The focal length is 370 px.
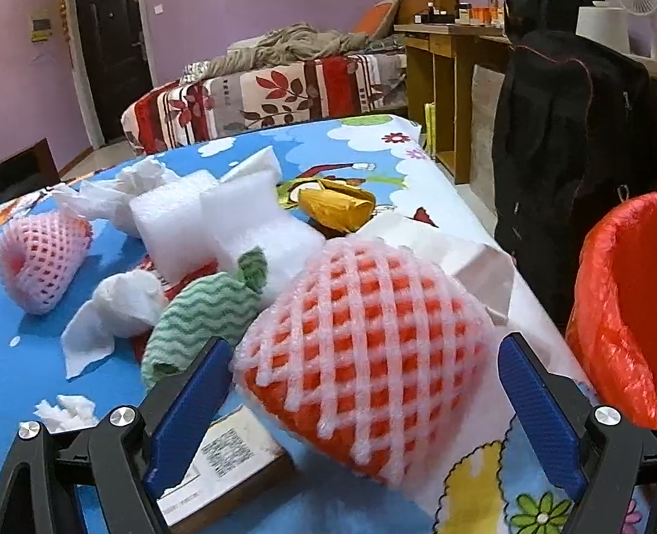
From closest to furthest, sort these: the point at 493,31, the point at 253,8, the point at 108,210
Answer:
the point at 108,210
the point at 493,31
the point at 253,8

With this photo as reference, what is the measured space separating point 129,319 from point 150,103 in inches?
92.50

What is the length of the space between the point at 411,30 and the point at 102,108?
142.49 inches

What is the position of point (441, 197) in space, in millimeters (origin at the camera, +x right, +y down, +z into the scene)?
(95, -58, 297)

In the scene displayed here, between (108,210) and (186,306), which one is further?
(108,210)

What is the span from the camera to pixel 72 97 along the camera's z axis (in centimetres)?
302.0

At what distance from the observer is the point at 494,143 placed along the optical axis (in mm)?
945

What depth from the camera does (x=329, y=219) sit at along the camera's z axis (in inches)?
10.12

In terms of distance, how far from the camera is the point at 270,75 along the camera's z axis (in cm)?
200.6

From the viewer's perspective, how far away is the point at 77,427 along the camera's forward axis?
5.00 inches

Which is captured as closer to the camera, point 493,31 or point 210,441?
point 210,441

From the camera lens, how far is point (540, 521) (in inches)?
3.75

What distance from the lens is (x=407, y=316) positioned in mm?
112

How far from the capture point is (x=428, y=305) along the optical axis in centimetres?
11.5

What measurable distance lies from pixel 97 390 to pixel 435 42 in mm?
1723

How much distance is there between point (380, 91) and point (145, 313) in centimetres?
223.7

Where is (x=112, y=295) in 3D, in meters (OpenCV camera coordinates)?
(-0.127, 0.018, 0.190)

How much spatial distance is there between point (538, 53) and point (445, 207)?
0.65 meters

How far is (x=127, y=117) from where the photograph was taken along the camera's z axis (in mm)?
2032

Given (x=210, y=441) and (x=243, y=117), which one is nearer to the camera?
(x=210, y=441)

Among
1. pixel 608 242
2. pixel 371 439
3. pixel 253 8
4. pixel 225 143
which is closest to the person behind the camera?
pixel 371 439

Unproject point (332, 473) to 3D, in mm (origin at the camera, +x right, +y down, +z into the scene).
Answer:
(0, 83, 131)

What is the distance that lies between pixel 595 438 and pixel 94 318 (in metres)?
0.25
